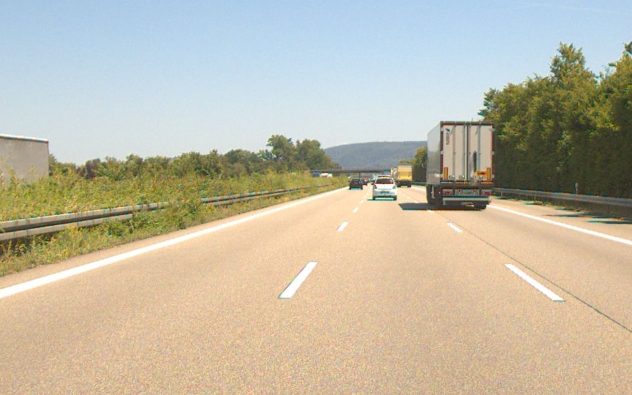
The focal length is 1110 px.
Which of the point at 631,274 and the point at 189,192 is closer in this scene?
the point at 631,274

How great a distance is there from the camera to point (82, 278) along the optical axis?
55.4 ft

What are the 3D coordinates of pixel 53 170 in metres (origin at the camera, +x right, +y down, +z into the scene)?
(-6.00, -0.60, 26.05)

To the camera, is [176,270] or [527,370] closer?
[527,370]

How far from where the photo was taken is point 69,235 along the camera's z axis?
22.2m

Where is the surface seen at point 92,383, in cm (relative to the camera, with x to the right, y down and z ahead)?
(-165, 131, 841)

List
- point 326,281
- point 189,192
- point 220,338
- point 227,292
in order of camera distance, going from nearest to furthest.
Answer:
point 220,338, point 227,292, point 326,281, point 189,192

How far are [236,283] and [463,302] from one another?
144 inches

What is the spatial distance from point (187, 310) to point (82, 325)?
1.63 meters

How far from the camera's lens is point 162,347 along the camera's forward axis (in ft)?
32.9

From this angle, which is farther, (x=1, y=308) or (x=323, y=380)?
(x=1, y=308)

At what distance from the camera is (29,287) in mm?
15636

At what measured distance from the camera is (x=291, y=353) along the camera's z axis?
9704mm

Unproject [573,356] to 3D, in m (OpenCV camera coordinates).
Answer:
(2.23, 1.31, 9.51)

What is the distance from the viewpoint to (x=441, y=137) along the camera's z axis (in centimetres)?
5137

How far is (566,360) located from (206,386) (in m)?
3.14

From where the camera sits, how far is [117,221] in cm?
2575

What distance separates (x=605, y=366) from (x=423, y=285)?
6.75m

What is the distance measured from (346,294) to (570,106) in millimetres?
54501

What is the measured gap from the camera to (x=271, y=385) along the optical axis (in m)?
8.18

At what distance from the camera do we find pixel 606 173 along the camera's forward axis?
59.6 m

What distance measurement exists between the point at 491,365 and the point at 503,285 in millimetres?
6669

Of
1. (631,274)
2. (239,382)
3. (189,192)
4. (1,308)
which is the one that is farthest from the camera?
(189,192)
